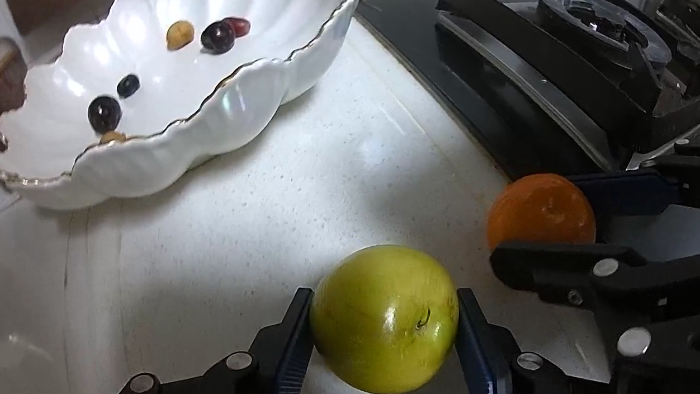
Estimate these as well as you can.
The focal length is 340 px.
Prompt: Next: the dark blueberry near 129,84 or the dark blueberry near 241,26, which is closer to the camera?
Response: dark blueberry near 129,84

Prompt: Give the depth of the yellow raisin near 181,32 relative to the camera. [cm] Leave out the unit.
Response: 23.7

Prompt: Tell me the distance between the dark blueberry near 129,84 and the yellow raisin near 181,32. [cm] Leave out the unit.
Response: 6.8

